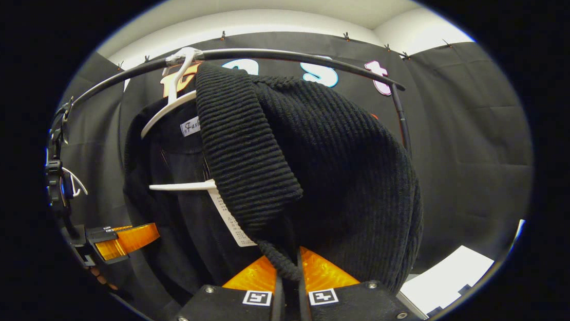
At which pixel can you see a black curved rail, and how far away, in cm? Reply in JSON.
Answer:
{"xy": [285, 54], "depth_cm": 18.7}

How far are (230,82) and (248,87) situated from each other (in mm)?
15

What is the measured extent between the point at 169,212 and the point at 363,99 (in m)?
0.991

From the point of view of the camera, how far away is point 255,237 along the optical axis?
0.297ft

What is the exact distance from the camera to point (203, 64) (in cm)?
10.5

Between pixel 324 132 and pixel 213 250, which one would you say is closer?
pixel 324 132

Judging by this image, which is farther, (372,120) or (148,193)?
(148,193)

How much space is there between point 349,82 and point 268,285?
39.43 inches

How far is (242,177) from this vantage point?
0.276ft

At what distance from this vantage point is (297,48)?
0.751m

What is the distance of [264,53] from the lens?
17.7 cm

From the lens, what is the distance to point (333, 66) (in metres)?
0.224

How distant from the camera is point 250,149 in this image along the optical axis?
0.280ft

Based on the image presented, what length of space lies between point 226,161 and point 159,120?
5.69 inches

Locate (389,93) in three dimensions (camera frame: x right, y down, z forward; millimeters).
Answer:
(669, -504, 814)

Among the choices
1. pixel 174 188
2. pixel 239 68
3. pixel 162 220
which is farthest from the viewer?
pixel 239 68

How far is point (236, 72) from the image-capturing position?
0.317ft

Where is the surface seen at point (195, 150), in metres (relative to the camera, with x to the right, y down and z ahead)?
(-0.084, -0.011, 0.138)
